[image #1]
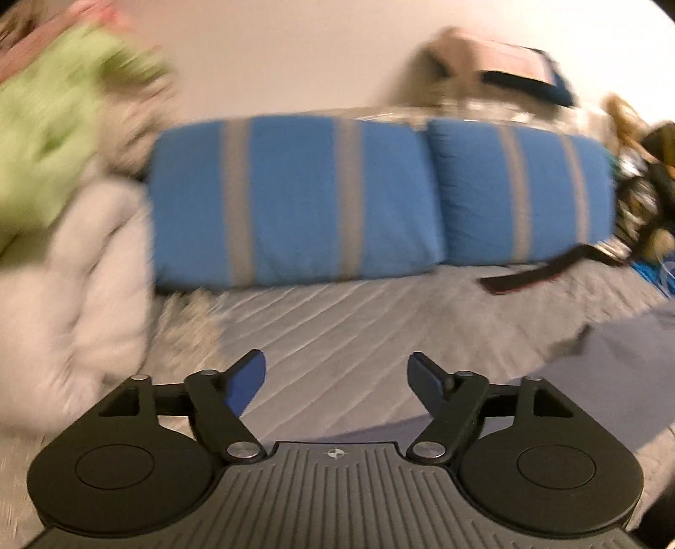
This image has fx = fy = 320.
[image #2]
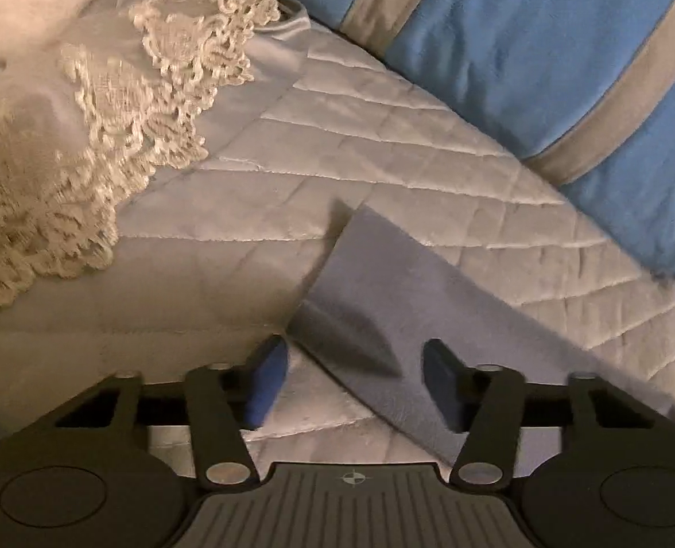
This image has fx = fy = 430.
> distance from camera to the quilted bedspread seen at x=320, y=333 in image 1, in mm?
501
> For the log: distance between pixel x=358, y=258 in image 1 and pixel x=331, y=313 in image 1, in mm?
121
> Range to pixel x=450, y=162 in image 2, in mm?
303
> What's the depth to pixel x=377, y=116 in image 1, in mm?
668
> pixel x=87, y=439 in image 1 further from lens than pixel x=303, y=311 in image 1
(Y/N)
N
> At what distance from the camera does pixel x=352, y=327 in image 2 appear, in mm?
189
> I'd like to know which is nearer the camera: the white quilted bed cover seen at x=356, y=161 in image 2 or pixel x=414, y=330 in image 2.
pixel x=414, y=330 in image 2
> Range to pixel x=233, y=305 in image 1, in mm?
566
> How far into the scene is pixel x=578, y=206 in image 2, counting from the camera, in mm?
351
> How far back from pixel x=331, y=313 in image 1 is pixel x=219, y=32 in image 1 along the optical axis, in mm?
129
